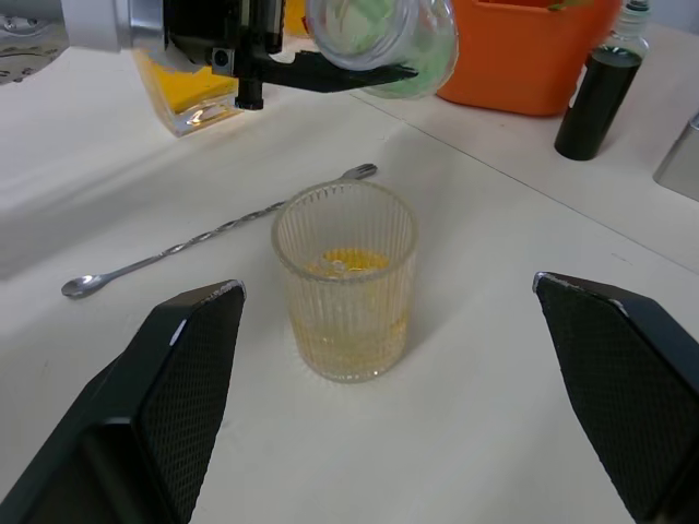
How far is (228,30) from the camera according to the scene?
0.215m

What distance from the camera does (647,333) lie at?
0.067 metres

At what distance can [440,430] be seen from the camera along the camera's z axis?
22.5cm

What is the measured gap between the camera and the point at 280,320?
27.4 cm

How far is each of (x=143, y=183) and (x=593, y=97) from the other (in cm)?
37.6

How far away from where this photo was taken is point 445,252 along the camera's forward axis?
30.6cm

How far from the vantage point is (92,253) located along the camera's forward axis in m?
0.314

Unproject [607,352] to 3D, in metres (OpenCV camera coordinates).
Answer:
(0.046, 0.016, 0.075)

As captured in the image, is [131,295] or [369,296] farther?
[131,295]

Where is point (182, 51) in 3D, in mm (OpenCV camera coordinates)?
(-86, -108, 221)

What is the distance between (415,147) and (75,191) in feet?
0.980

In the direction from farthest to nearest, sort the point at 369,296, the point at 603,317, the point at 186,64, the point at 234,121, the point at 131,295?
the point at 234,121
the point at 131,295
the point at 186,64
the point at 369,296
the point at 603,317

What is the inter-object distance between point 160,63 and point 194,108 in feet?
0.639

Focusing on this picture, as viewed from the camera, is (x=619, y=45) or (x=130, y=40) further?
(x=619, y=45)

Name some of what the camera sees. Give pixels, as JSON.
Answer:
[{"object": "ribbed glass", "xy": [344, 278]}]

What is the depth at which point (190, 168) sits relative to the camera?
0.380m

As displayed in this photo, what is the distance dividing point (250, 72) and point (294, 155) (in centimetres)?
15.5

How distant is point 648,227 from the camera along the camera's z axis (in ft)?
1.044
